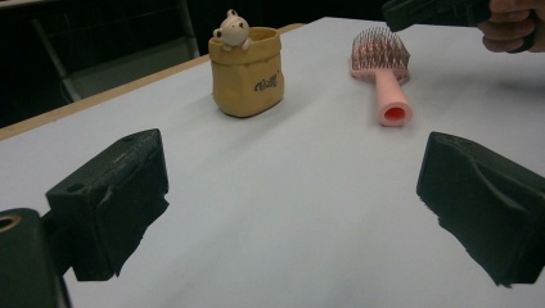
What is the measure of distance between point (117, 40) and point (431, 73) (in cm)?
171.3

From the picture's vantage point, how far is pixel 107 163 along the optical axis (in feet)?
0.242

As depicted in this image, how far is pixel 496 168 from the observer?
0.220ft

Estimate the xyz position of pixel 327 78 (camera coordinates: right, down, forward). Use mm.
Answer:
(75, -103, 383)

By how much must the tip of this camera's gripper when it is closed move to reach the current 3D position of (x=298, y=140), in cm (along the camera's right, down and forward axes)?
(1.5, -1.5, 15.6)

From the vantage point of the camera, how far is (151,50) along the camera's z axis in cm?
170.9

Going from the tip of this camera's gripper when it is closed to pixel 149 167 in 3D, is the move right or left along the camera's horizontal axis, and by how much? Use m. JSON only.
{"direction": "left", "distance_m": 0.048}

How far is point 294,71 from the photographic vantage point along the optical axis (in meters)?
0.417

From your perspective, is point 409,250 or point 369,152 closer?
point 409,250

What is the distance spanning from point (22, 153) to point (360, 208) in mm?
344

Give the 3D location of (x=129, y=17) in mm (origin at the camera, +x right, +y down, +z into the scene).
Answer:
(-815, -780, 1575)

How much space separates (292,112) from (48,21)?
1.563 metres

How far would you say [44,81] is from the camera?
1.338 m

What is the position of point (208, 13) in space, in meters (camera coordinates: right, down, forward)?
(-0.461, -1.022, 2.013)

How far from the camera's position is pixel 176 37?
180.4 cm

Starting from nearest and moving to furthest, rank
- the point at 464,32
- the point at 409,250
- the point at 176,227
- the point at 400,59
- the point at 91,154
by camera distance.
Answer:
the point at 409,250
the point at 176,227
the point at 91,154
the point at 400,59
the point at 464,32

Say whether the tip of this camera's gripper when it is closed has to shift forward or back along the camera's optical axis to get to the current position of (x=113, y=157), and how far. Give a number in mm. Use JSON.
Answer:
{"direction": "back", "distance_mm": 35}

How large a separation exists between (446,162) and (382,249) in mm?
102

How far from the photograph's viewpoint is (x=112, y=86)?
159.9 centimetres

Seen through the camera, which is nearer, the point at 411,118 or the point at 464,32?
the point at 411,118

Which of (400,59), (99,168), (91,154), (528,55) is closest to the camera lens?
(99,168)

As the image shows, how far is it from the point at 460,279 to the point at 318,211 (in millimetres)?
88

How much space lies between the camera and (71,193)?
0.200ft

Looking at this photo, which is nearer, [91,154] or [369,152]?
[369,152]

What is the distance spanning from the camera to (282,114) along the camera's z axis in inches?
12.30

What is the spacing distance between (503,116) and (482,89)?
0.063 metres

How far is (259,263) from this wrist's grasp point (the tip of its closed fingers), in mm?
85
